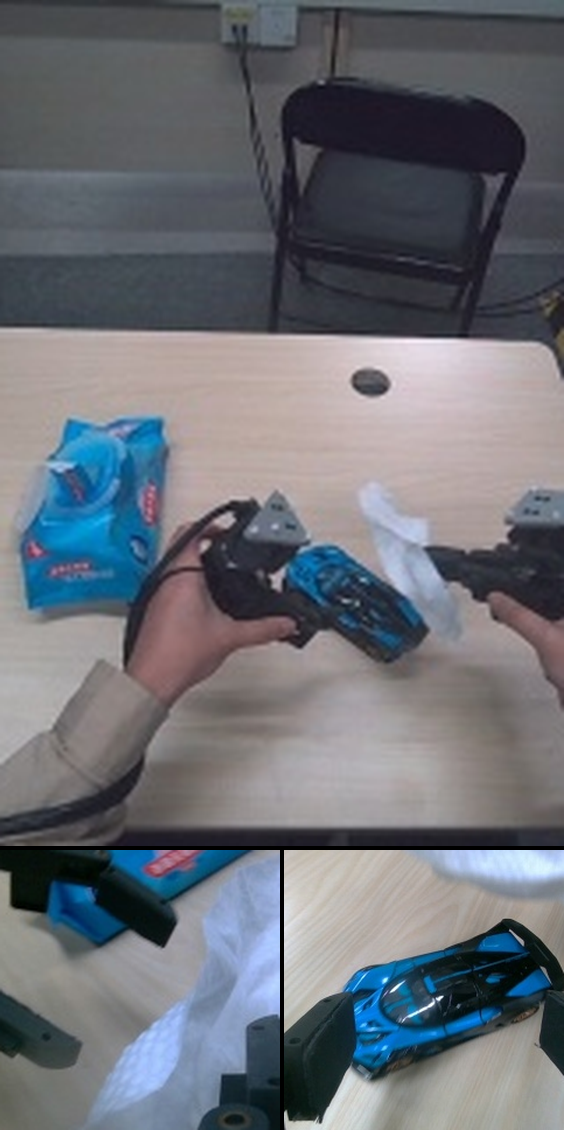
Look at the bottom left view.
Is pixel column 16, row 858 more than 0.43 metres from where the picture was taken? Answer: no
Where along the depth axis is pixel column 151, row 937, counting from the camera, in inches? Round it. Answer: roughly 9 inches
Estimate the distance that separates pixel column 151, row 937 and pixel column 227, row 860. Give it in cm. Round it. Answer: roughly 20 centimetres
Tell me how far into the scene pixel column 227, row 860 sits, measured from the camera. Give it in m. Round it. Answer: roughly 0.38 metres
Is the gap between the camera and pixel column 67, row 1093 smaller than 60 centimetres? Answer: yes
